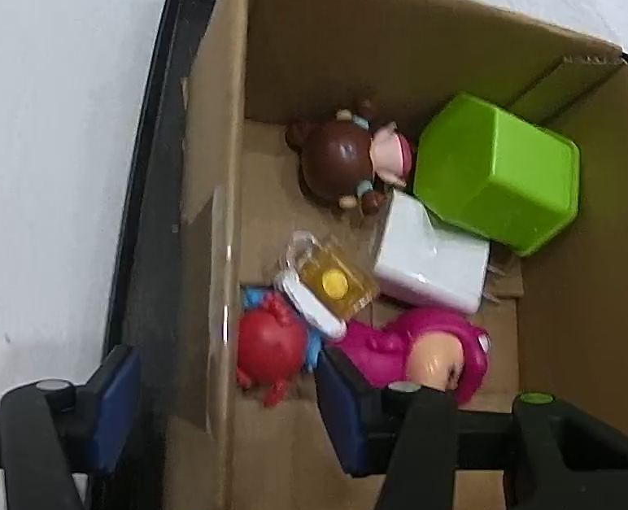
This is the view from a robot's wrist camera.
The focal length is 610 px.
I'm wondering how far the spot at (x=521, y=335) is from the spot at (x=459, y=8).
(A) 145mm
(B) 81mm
A
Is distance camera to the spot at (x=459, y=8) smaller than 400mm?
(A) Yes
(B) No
A
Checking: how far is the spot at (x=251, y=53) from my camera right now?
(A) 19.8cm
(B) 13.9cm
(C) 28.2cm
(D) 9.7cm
A
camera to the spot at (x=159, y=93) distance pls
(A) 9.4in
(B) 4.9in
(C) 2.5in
A
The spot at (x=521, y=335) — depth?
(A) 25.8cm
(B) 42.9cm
A
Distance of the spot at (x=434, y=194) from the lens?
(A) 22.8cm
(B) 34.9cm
A
